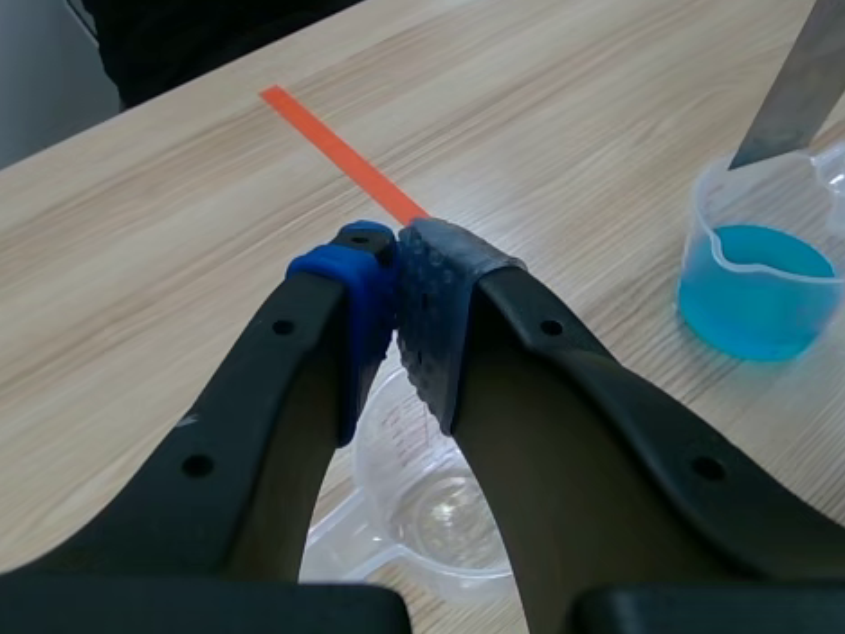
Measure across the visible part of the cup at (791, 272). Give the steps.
Real size ≈ 10.9 cm
Endpoints: (791, 153), (791, 357)
Apparent size = 357 - 153 = 204 px
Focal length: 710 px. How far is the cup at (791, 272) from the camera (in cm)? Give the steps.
Distance from the camera = focal length * real size / apparent size = 710 * 10.9 / 204 = 37.9 cm
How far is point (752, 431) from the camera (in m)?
0.361
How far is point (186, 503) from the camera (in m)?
0.061
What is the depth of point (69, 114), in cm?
113.4
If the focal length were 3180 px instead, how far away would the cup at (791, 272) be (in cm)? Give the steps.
Distance from the camera = focal length * real size / apparent size = 3180 * 10.9 / 204 = 169.9 cm
